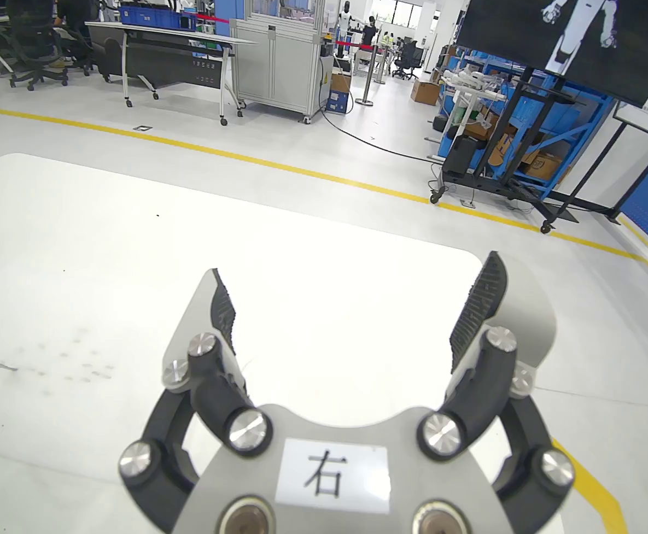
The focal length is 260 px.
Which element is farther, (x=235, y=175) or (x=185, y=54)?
(x=185, y=54)

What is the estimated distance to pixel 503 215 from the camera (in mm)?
2041

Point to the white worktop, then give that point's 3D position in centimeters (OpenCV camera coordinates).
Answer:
[119,262], at (-28.6, -0.8, 36.1)

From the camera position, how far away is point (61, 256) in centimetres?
35.2

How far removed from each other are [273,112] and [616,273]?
3.544 metres

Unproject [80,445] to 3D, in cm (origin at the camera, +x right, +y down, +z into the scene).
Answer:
(-21.8, 16.1, 22.2)

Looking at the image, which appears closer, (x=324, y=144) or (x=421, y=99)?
(x=324, y=144)

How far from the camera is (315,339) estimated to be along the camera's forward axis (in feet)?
1.066

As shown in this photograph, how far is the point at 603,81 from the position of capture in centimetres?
136.9

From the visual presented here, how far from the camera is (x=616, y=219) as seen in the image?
2.350 meters

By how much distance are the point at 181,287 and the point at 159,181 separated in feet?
5.625

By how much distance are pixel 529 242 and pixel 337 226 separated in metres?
2.026

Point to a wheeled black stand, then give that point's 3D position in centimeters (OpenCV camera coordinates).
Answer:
(502,189), at (154.4, -67.4, 209.4)

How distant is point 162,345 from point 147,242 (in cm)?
18.2

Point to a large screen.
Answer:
(567,27)

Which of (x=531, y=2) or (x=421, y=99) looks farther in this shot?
(x=421, y=99)

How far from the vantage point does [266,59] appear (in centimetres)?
248.9

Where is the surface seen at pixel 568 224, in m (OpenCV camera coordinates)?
(2.172, -0.370, 2.095)

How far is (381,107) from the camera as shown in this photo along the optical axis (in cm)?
381.5

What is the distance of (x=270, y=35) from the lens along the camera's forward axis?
2.333 metres
